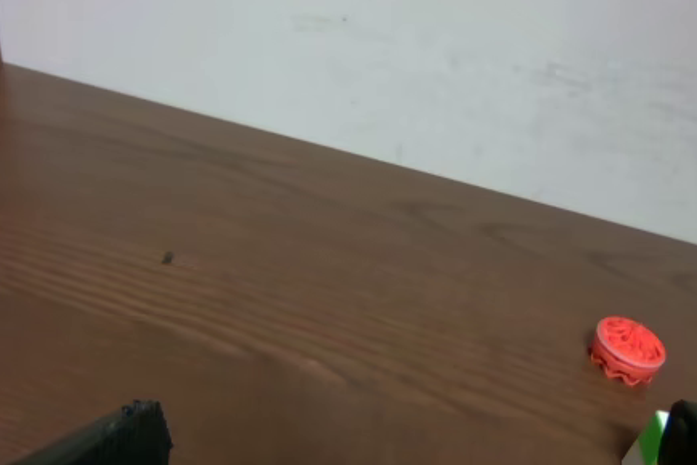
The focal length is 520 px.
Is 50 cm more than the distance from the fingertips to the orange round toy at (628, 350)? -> yep
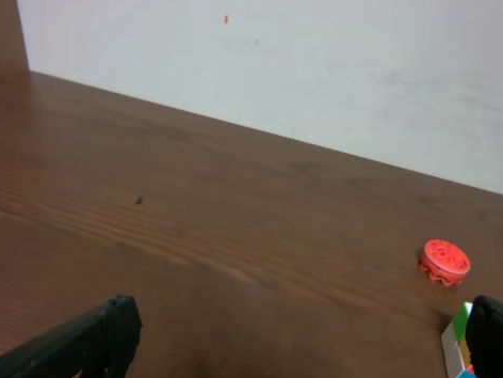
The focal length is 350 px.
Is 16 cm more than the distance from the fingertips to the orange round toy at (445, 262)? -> nope
